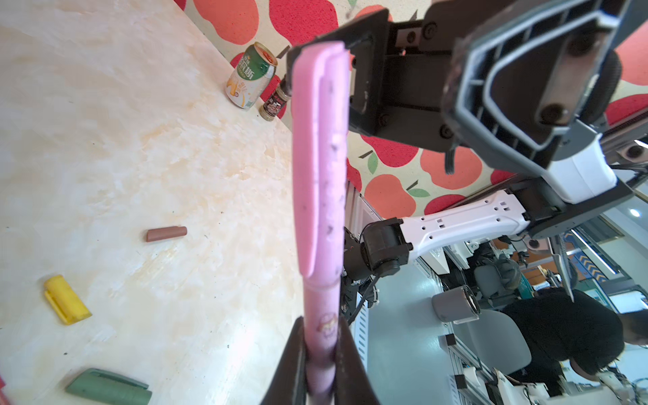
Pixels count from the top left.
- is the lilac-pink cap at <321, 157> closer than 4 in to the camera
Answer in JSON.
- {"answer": true}
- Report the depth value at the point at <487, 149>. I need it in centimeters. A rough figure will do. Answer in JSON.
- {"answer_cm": 8}
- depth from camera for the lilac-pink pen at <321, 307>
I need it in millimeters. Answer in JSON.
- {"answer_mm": 67}
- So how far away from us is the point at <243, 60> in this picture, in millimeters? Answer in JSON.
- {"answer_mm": 438}
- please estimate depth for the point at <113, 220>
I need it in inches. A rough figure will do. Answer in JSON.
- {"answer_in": 10}
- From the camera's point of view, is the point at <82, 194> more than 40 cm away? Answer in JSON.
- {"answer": false}
